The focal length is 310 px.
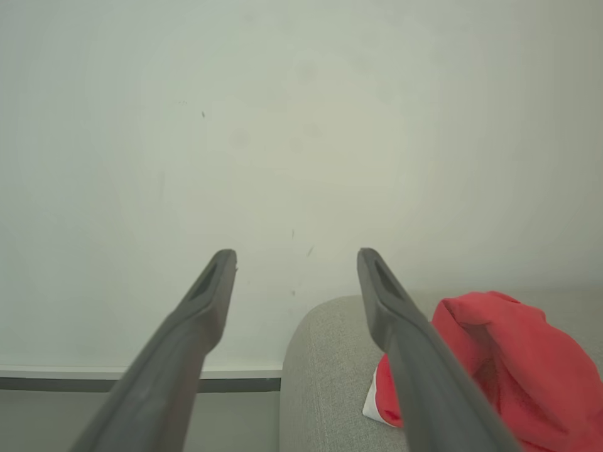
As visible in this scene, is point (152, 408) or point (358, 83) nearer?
point (152, 408)

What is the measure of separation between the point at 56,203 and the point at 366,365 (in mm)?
575

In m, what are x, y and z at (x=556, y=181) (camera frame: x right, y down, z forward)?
(0.474, -0.083, 0.554)

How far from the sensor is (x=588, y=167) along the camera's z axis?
0.547 m

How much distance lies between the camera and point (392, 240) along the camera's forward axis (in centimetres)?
58.3

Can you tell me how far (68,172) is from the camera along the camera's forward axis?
52.4 cm

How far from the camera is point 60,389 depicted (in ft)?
2.102

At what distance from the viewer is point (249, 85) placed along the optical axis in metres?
0.496

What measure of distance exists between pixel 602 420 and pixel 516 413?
7.5 centimetres

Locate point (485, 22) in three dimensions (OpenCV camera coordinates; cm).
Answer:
(28.0, -31.0, 47.3)

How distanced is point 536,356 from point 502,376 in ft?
0.111

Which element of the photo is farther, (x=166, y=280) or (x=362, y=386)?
(x=166, y=280)

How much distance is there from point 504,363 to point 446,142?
1.351 feet

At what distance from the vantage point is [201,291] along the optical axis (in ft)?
0.305

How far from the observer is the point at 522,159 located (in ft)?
1.778

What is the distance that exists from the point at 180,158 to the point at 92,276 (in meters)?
0.292

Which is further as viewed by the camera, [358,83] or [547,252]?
[547,252]

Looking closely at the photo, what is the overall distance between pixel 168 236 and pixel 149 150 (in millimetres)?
150

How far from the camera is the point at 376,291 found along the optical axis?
90mm

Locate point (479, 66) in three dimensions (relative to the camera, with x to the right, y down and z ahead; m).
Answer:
(0.283, -0.253, 0.494)

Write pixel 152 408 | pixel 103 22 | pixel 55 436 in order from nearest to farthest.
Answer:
pixel 152 408 → pixel 103 22 → pixel 55 436

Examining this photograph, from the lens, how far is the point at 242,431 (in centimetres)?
57.8

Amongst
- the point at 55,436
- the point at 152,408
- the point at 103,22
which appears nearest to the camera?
the point at 152,408
